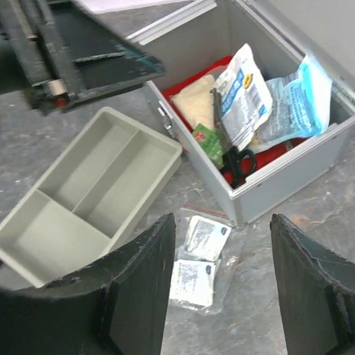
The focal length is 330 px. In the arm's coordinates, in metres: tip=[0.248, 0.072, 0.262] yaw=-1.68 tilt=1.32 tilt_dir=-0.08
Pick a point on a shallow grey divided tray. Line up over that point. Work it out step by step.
Shallow grey divided tray: at (88, 197)
Spot straight below the gripper: (246, 289)
Gap right in the image ≈ -0.203 m
Gap up in the image ≈ 0.115 m
Image right, in the arm's axes = (cos(yaw), sin(yaw)) = (cos(-1.68), sin(-1.68)) = (-0.109, -0.994)
Image up, in the arm's axes = (-sin(yaw), cos(yaw)) = (0.994, -0.109)
Move = gap right × image right + gap up × image up = -0.203 × (-0.109, -0.994) + 0.115 × (0.994, -0.109) = (0.136, 0.189) m
Target = tip + move = (0.248, 0.072) + (0.136, 0.189) = (0.384, 0.261) m
Distance to move = √(0.136² + 0.189²) = 0.233 m
Lined up to begin with (within 0.02 m)? 0.233 ≥ 0.02, so no
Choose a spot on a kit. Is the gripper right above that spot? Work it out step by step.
Kit: at (300, 170)
Spot straight below the gripper: (246, 289)
Gap right in the image ≈ 0.066 m
Gap up in the image ≈ 0.116 m
Image right, in the arm's axes = (cos(yaw), sin(yaw)) = (cos(-1.68), sin(-1.68)) = (-0.109, -0.994)
Image up, in the arm's axes = (-sin(yaw), cos(yaw)) = (0.994, -0.109)
Move = gap right × image right + gap up × image up = 0.066 × (-0.109, -0.994) + 0.116 × (0.994, -0.109) = (0.108, -0.078) m
Target = tip + move = (0.248, 0.072) + (0.108, -0.078) = (0.356, -0.006) m
Distance to move = √(0.108² + (-0.078)²) = 0.133 m
Lined up (within 0.02 m)? 0.133 ≥ 0.02, so no
